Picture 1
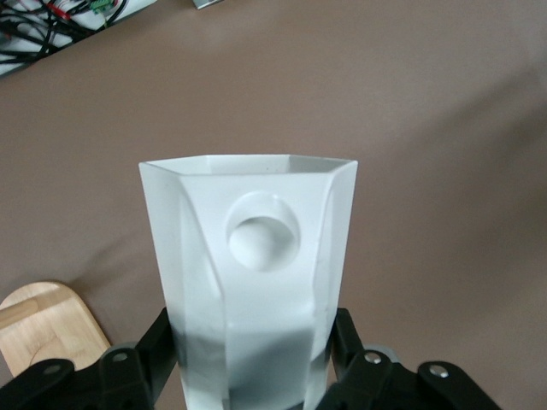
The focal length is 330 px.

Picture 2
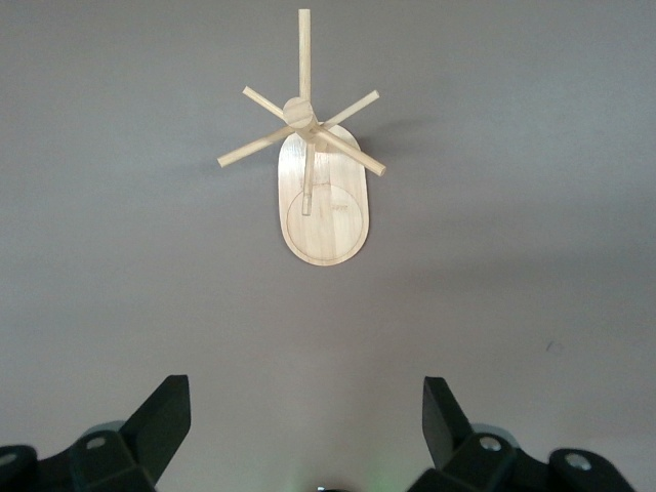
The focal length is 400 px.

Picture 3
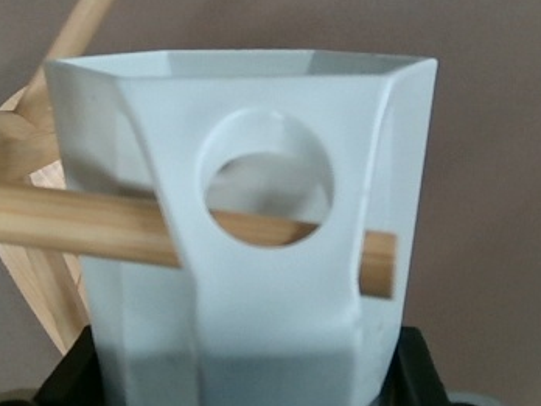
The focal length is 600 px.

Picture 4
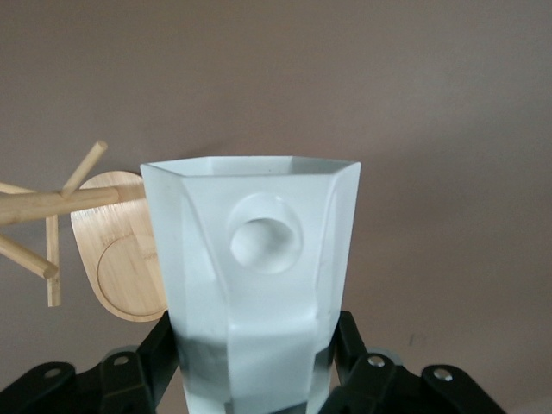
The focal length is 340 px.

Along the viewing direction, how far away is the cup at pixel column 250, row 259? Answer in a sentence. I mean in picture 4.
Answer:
I'd say 11.6cm.
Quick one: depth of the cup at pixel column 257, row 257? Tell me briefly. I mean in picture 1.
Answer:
Somewhere near 11.6cm.
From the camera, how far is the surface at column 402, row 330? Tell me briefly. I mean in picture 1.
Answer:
Looks like 56.0cm.
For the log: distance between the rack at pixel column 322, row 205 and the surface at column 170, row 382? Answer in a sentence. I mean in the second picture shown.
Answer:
The distance is about 49.0cm.
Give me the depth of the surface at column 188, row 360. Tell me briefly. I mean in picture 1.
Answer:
13.4cm or so.
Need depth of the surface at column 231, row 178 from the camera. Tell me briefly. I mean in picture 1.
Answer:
10.3cm.
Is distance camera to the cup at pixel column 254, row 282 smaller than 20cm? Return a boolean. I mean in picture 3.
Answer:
True
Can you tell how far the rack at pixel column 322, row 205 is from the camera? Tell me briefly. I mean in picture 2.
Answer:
Around 61.6cm.
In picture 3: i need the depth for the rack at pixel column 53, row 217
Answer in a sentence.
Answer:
The camera is 10.1cm from the rack at pixel column 53, row 217.
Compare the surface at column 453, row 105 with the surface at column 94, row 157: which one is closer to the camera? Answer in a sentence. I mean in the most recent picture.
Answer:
That's the surface at column 94, row 157.
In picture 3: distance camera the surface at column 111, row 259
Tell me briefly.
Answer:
10.6cm.
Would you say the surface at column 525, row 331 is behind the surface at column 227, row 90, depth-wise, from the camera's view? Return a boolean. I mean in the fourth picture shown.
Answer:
True
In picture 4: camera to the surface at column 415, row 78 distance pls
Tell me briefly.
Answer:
Approximately 48.3cm.
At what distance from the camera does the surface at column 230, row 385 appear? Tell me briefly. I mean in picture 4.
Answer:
Somewhere near 12.7cm.
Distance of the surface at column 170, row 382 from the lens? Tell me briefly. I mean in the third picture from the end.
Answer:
Maybe 14.2cm.
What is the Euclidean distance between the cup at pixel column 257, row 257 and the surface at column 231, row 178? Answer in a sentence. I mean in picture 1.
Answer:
My estimate is 3.0cm.
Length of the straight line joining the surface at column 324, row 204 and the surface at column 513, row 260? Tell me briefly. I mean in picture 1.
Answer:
Around 62.5cm, point to point.
